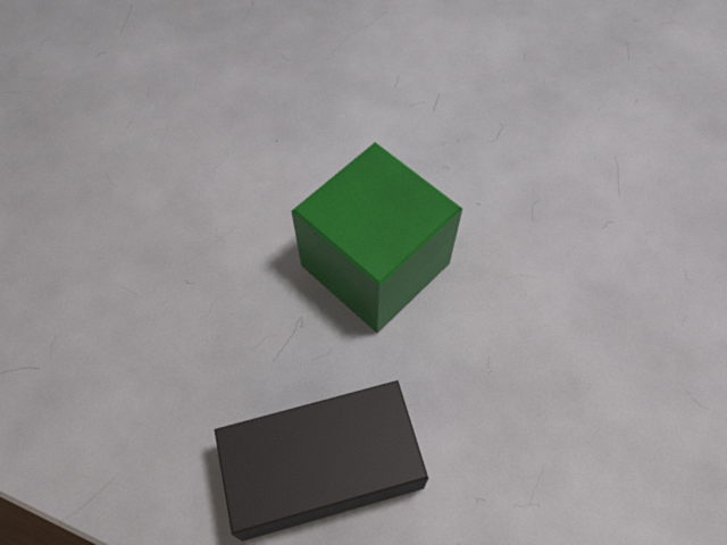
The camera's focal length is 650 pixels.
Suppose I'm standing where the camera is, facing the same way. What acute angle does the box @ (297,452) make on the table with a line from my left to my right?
15°
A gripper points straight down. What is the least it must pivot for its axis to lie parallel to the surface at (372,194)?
90°
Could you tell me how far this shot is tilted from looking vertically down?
28°
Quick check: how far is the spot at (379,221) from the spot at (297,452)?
95 millimetres
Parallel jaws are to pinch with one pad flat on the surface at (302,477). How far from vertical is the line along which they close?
0°
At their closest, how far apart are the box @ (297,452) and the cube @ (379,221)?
30 millimetres
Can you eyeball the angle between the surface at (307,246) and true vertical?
0°
